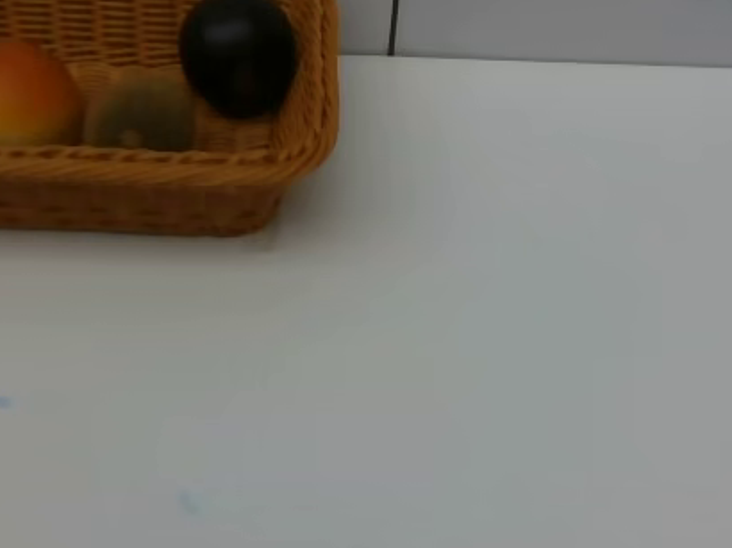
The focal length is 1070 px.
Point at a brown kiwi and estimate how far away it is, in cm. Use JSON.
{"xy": [147, 113], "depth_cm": 48.2}
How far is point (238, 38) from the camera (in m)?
0.498
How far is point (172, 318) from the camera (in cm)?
47.5
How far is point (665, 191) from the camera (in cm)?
54.1
